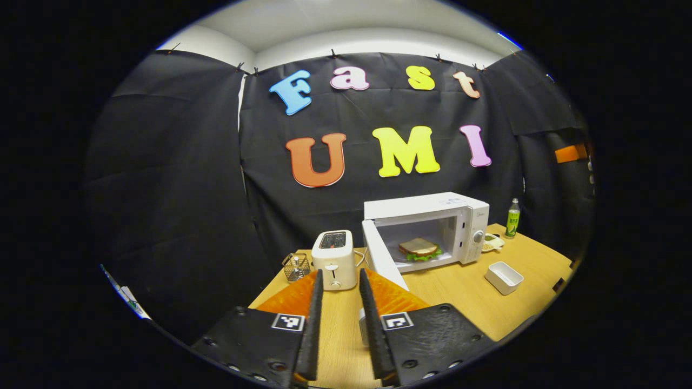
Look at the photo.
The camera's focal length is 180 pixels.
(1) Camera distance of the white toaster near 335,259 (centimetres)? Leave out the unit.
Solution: 45.5
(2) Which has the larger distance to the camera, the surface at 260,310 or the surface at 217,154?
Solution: surface at 217,154
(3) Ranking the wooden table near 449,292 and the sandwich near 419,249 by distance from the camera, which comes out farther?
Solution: sandwich
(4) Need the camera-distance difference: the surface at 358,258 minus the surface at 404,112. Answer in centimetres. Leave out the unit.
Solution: -15.6
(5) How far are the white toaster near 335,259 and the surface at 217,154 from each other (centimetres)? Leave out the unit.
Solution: 75.3
